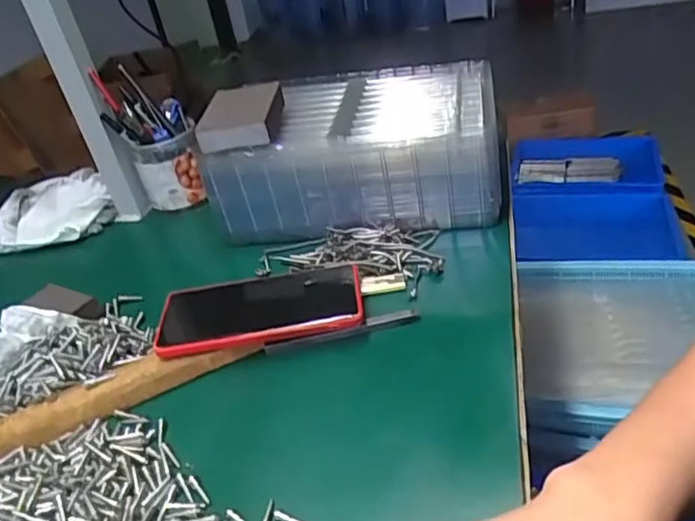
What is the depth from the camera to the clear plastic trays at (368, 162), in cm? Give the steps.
Edges: (199, 164), (500, 141)
Actual size parallel to the image plane: about 32.4 cm
Apparent size = sqrt((500 - 199)^2 + (164 - 141)^2) = 302 px
Focal length: about 600 px
Depth = focal length * actual size / apparent size = 600 * 32.4 / 302 = 64.4 cm
